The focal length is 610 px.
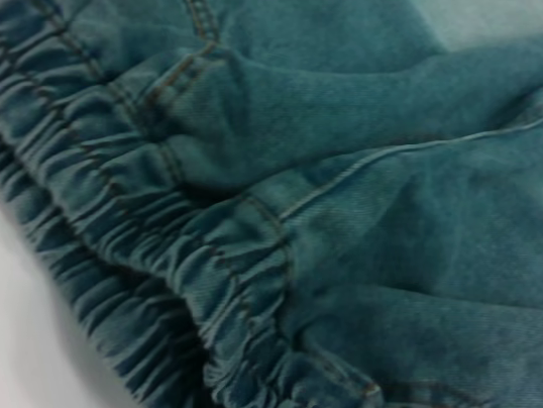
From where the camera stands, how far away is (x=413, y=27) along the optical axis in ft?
1.00

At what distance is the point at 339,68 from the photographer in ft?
0.88

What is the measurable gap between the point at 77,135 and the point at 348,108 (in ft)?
0.33

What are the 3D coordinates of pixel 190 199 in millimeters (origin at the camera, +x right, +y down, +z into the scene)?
(-26, -1, 199)

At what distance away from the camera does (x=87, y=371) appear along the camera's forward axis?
0.19 meters

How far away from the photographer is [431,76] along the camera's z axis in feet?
0.87

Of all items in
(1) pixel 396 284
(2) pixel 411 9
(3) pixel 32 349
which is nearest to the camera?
(3) pixel 32 349

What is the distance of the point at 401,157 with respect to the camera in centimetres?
24.1

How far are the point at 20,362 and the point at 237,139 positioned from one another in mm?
97

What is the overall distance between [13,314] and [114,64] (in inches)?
3.38

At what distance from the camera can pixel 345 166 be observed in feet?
0.75

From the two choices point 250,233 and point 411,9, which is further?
point 411,9

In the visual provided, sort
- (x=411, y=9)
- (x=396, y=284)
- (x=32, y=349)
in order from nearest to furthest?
(x=32, y=349)
(x=396, y=284)
(x=411, y=9)

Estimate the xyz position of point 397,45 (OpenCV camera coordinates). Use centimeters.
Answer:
(5.9, -7.4, 29.2)

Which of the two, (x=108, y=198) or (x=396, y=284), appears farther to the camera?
(x=396, y=284)

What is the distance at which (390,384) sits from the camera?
219 millimetres

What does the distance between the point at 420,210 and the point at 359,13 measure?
0.10 metres

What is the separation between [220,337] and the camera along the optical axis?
18.0 cm

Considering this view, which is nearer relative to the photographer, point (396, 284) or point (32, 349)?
point (32, 349)

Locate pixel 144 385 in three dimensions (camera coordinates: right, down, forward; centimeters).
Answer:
(-3.7, 5.3, 17.8)

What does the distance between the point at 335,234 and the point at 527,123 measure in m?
0.13

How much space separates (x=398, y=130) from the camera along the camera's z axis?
25.2cm

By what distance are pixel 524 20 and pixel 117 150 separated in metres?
0.29
